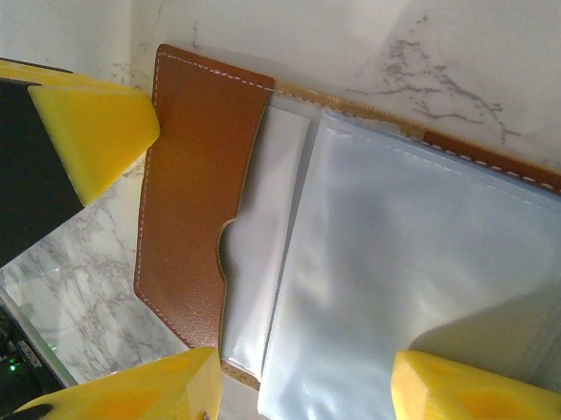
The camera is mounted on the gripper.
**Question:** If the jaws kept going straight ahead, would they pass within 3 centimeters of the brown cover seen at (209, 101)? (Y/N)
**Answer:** N

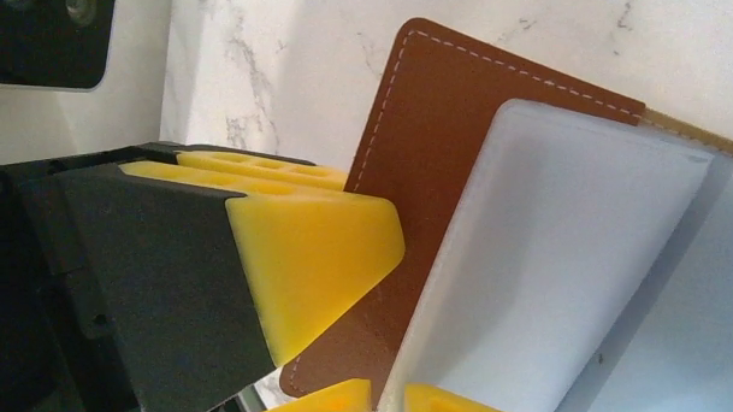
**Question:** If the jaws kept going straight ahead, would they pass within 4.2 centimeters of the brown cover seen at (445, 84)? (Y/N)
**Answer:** N

